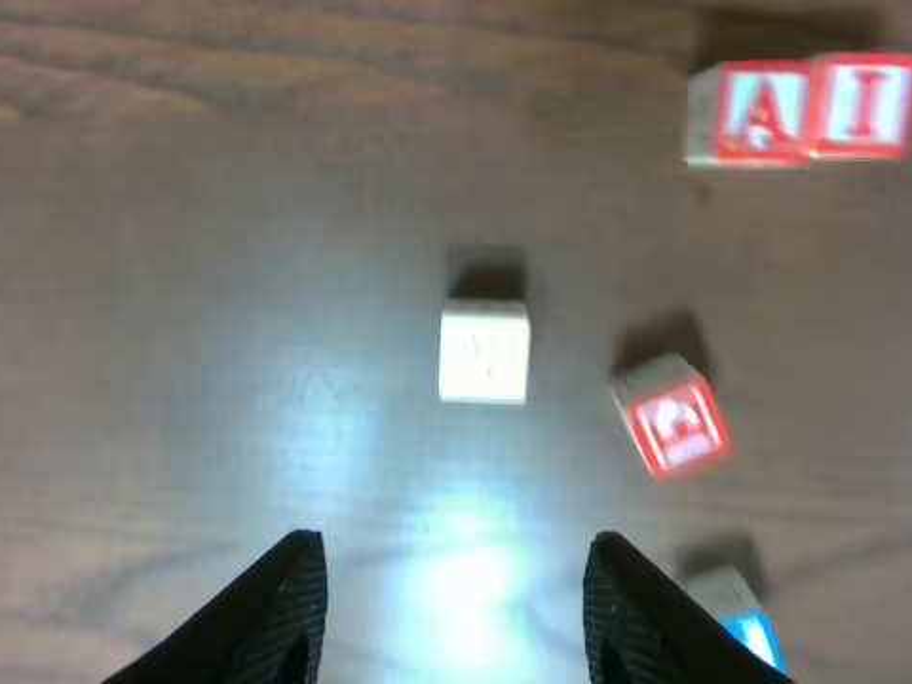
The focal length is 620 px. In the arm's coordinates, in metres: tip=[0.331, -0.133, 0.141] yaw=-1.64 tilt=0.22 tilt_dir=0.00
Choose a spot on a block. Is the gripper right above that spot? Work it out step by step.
Block: at (485, 325)
Going straight down, the gripper lands at: (452, 356)
Gap right in the picture ≈ 0.011 m
Gap up in the picture ≈ 0.011 m
Picture right, in the arm's axes = (cos(yaw), sin(yaw)) = (cos(-1.64), sin(-1.64)) = (-0.069, -0.998)
Picture up, in the arm's axes = (-sin(yaw), cos(yaw)) = (0.998, -0.069)
Move = gap right × picture right + gap up × picture up = 0.011 × (-0.069, -0.998) + 0.011 × (0.998, -0.069) = (0.010, -0.012) m
Goal = tip + move = (0.331, -0.133) + (0.010, -0.012) = (0.341, -0.145) m
Length of the move = √(0.010² + (-0.012)²) = 0.016 m
Lined up (within 0.02 m)? 0.016 < 0.02, so yes
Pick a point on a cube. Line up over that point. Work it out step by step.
Cube: at (869, 86)
Going straight down, the gripper lands at: (452, 356)
Gap right in the picture ≈ 0.127 m
Gap up in the picture ≈ 0.089 m
Picture right, in the arm's axes = (cos(yaw), sin(yaw)) = (cos(-1.64), sin(-1.64)) = (-0.069, -0.998)
Picture up, in the arm's axes = (-sin(yaw), cos(yaw)) = (0.998, -0.069)
Move = gap right × picture right + gap up × picture up = 0.127 × (-0.069, -0.998) + 0.089 × (0.998, -0.069) = (0.080, -0.133) m
Goal = tip + move = (0.331, -0.133) + (0.080, -0.133) = (0.411, -0.266) m
Length of the move = √(0.080² + (-0.133)²) = 0.155 m
Lined up before moving (within 0.02 m)? 0.155 ≥ 0.02, so no
